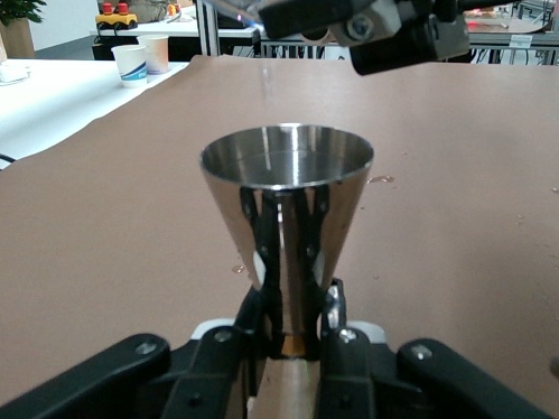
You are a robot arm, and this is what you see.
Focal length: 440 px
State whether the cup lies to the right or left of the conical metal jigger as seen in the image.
left
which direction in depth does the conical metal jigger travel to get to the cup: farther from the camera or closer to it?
farther
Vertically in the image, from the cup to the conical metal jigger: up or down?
down
